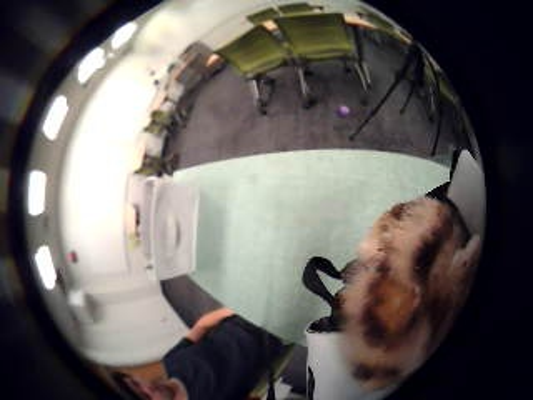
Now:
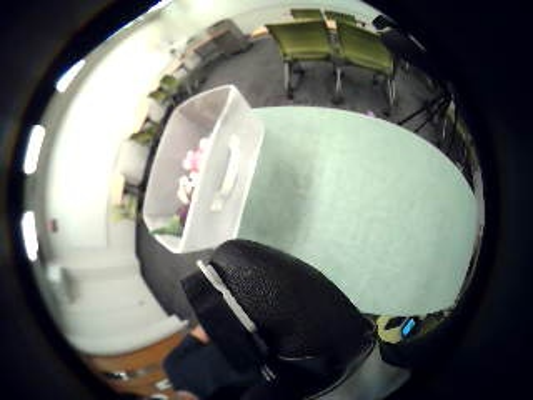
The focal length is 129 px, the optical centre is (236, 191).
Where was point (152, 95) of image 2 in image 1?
[146, 130]
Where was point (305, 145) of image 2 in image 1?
[219, 200]
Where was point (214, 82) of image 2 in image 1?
[199, 109]
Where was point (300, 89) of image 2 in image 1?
[272, 101]
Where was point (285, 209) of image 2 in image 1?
[212, 249]
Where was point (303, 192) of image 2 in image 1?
[220, 238]
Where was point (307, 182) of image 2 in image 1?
[221, 231]
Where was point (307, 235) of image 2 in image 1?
[224, 270]
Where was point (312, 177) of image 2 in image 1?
[223, 227]
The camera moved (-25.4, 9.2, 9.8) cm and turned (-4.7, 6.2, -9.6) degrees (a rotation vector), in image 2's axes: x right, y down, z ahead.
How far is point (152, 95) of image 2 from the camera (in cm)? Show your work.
Match in image 1: (146, 130)
Lens distortion: too large to triangulate
Depth by eye ≈ 207.1 cm
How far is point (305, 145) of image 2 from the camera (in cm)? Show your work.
Match in image 1: (219, 200)
Lens distortion: too large to triangulate
Depth by eye ≈ 27.3 cm
